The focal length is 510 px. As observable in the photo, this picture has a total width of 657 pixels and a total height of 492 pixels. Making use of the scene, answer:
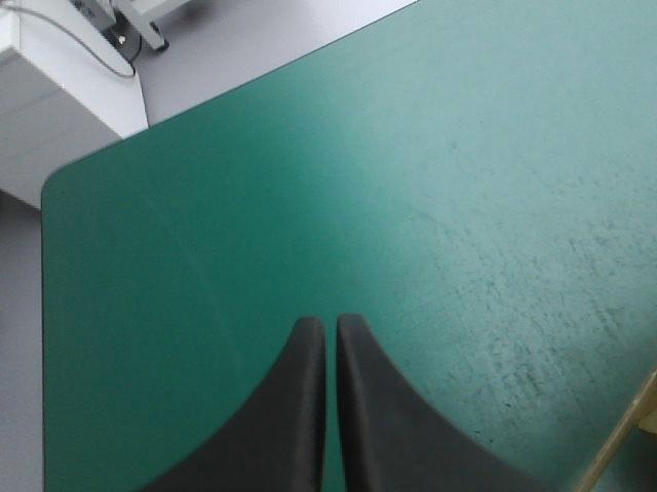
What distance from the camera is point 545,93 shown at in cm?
46.8

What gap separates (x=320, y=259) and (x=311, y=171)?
96 millimetres

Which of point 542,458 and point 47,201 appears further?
point 47,201

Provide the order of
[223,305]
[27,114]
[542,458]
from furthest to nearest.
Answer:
[27,114] > [223,305] > [542,458]

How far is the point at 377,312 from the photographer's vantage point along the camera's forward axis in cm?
42.5

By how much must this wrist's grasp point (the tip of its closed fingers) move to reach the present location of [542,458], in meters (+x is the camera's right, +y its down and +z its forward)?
(0.147, 0.132, 0.231)

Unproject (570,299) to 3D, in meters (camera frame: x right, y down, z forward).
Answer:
(0.186, 0.060, 0.389)

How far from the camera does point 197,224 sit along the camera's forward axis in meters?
0.52

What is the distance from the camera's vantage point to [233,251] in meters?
0.49

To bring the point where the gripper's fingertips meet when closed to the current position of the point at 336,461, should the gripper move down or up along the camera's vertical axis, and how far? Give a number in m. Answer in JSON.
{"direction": "down", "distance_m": 0.150}

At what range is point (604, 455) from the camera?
1.122ft

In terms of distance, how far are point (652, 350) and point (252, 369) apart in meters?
0.30

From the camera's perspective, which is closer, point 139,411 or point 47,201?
point 139,411

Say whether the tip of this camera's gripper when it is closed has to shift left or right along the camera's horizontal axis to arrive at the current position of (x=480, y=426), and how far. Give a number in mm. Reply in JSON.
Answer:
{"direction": "right", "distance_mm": 111}

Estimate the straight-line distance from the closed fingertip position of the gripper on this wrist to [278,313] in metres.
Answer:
0.34

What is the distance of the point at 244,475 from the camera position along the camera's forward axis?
0.199ft

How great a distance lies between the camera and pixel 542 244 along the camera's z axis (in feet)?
1.35

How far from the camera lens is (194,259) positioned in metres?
0.50

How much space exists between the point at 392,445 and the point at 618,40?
0.52m

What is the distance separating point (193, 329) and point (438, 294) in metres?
0.22

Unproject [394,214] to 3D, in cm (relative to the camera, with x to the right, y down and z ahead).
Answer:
(6.3, -0.6, 46.0)

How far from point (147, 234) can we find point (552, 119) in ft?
1.34

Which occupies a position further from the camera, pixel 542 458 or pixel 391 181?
pixel 391 181

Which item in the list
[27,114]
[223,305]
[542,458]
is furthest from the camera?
[27,114]

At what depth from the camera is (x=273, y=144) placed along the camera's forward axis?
533 mm

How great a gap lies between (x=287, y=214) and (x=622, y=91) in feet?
1.04

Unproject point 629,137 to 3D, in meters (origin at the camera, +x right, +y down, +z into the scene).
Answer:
(0.255, -0.070, 0.428)
